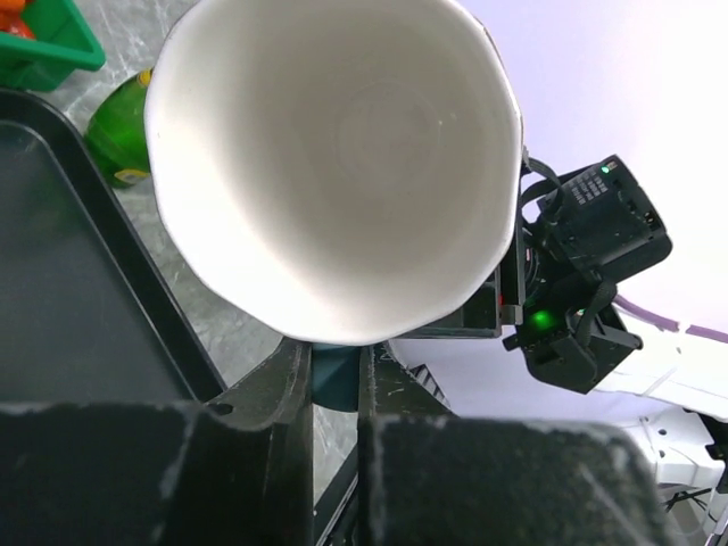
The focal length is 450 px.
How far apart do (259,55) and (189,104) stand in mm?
20

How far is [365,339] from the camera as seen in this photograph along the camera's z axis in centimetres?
10.2

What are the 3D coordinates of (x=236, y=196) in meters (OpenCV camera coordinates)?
(-0.031, -0.020, 0.110)

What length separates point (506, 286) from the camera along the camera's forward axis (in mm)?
217

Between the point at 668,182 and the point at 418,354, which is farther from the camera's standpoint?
the point at 418,354

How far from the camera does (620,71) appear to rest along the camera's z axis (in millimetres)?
592

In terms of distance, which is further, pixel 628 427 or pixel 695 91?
pixel 628 427

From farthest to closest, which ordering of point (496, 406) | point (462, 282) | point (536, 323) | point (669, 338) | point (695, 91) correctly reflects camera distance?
point (496, 406) → point (695, 91) → point (669, 338) → point (536, 323) → point (462, 282)

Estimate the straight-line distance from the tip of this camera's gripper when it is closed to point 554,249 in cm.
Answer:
18.6

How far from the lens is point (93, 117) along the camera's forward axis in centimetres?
38.0

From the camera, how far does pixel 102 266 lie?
1.197ft

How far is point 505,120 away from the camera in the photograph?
0.09 meters

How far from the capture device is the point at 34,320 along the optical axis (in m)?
0.30

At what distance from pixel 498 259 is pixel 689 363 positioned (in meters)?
0.33

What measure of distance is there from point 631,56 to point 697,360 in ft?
1.46

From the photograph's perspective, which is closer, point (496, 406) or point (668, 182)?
point (668, 182)

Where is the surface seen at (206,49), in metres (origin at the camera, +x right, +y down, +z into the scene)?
(-0.034, -0.049, 0.095)

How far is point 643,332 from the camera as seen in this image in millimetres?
332

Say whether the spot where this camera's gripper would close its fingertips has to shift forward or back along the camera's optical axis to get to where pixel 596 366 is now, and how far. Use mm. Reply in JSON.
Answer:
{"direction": "forward", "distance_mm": 153}

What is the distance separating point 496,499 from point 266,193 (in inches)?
3.84

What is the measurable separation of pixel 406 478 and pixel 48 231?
0.40 m

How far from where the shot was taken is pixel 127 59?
0.52 meters

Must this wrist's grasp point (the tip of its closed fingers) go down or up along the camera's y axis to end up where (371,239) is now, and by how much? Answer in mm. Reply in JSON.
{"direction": "up", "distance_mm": 27}

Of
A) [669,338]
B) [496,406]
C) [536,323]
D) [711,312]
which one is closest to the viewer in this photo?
[536,323]

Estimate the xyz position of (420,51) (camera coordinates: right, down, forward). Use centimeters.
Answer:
(1.3, -4.9, 9.6)

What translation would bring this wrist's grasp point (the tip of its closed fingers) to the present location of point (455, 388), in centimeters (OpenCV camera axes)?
(17.2, 18.3, 64.4)

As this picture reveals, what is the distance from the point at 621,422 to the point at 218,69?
0.74 meters
